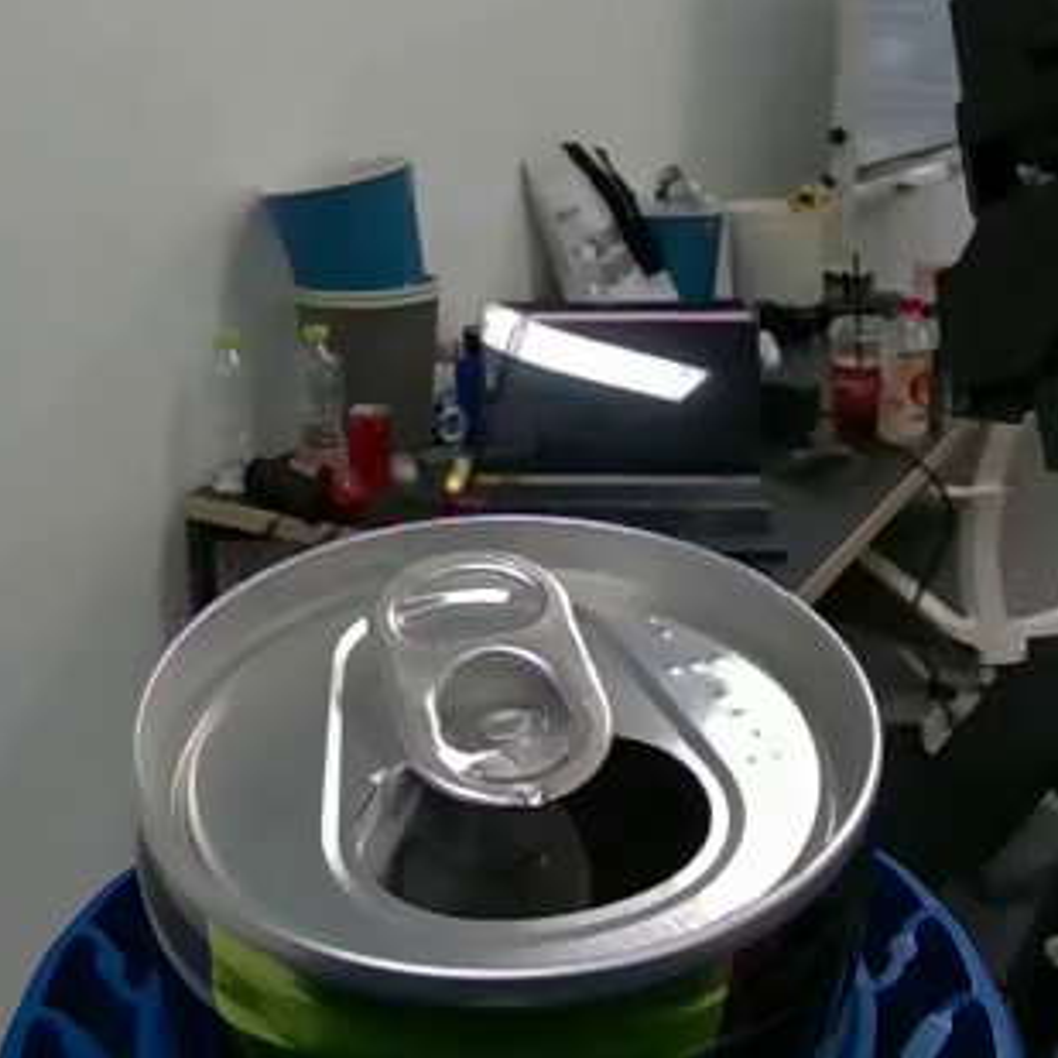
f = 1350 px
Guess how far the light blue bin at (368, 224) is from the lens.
68.1 in.

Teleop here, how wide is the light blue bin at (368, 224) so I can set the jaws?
6.9 in.

